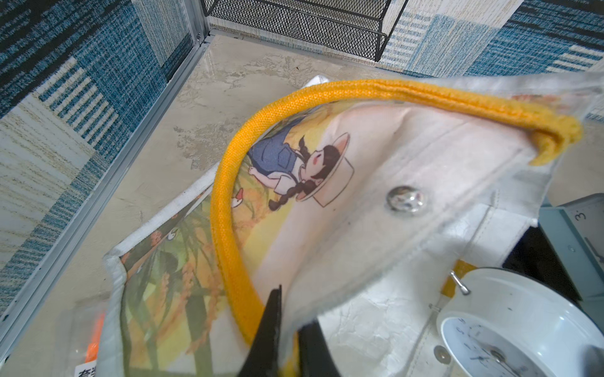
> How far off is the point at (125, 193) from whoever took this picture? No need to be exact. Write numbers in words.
three hundred eleven millimetres
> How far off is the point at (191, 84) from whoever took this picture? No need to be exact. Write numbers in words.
four hundred twenty-five millimetres
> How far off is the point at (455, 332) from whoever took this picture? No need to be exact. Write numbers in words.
one hundred seventy-seven millimetres
